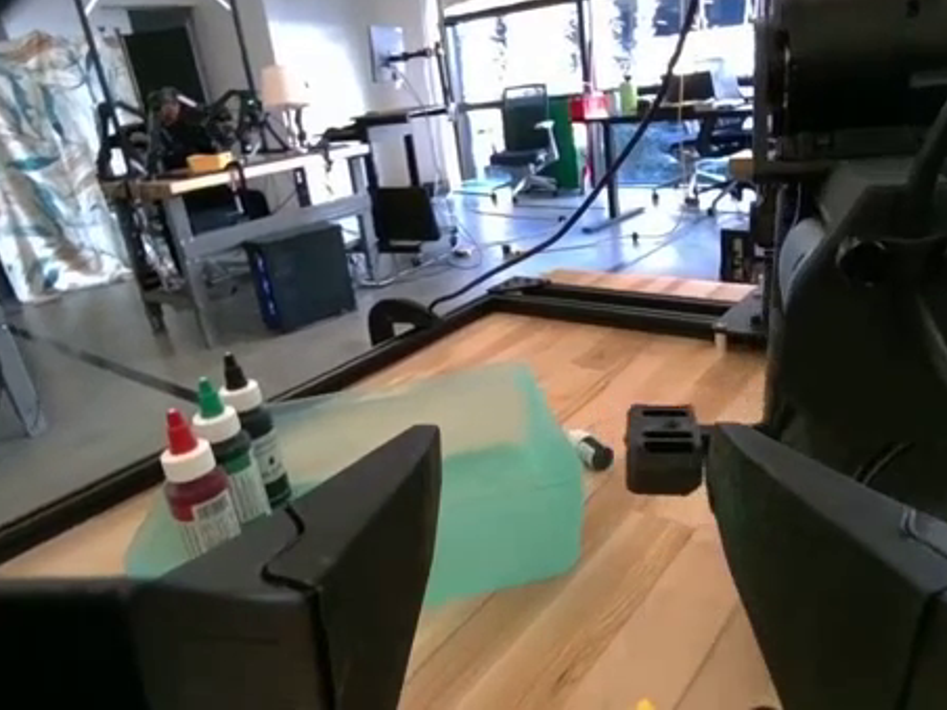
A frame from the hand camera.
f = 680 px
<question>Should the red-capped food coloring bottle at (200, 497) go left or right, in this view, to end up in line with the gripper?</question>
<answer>right</answer>
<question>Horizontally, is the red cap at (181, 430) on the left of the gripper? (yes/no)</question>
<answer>yes</answer>
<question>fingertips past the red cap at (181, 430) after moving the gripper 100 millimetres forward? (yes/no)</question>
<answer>no</answer>
